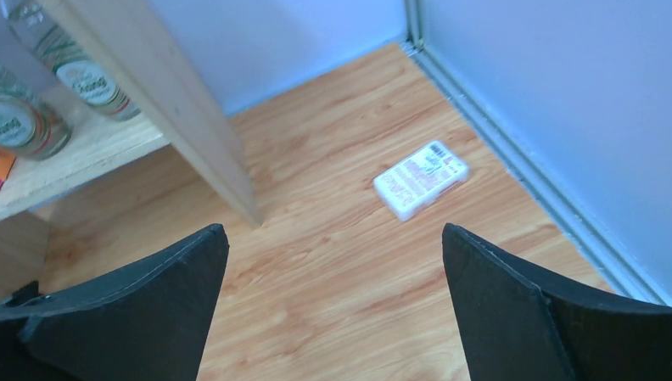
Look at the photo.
how far away is point (600, 329) from the camera in this shot
=> 2.4 inches.
Guess how far point (182, 61) is from the lens.
=> 19.7 inches.
Measured from the camera, is point (415, 315) farther than point (179, 187)? (yes/no)
=> No.
Range to point (321, 61)?
=> 27.8 inches.
